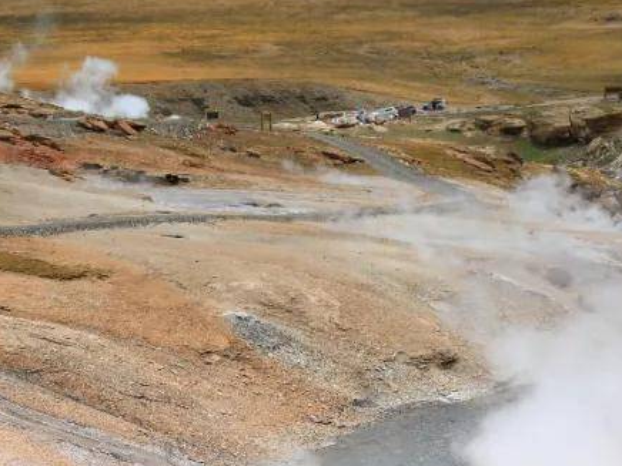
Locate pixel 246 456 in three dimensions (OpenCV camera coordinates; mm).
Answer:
(-1794, 6227, 49787)

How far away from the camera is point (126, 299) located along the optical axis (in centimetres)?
5867

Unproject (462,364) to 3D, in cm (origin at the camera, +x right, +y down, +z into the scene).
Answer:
(516, 446, 6040)

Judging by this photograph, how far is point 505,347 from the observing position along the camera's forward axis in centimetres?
6266

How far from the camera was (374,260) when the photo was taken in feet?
224

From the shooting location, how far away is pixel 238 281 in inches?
2446

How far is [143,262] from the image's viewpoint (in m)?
63.1

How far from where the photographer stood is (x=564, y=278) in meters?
70.0

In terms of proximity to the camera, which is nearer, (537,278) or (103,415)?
(103,415)

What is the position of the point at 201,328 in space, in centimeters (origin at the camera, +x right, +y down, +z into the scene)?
(-348, 306, 5747)

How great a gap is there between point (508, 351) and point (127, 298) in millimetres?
13536

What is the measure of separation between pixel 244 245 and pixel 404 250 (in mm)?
6909

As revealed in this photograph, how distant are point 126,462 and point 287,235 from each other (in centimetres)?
2621

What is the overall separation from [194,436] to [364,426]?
20.9 ft

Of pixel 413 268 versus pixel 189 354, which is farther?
pixel 413 268

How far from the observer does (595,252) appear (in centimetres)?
7350

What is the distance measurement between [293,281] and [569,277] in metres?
12.9

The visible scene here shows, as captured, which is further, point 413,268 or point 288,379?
point 413,268

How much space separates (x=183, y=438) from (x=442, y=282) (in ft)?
63.2

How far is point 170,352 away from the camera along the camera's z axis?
5517 centimetres

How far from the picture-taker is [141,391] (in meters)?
51.8
